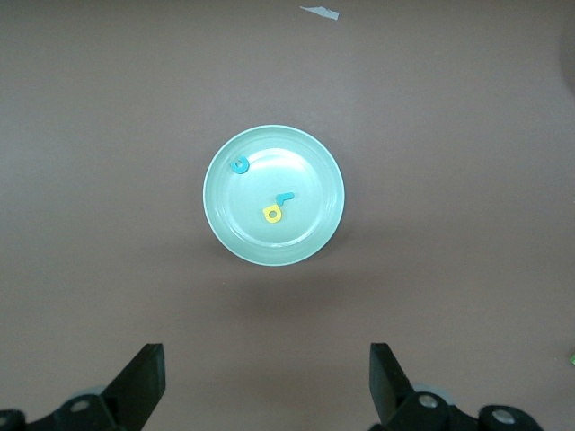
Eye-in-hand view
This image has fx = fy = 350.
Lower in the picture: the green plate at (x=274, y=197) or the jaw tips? the jaw tips
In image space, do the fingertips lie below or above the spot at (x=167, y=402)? above
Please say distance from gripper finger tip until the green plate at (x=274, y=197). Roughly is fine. 14 inches
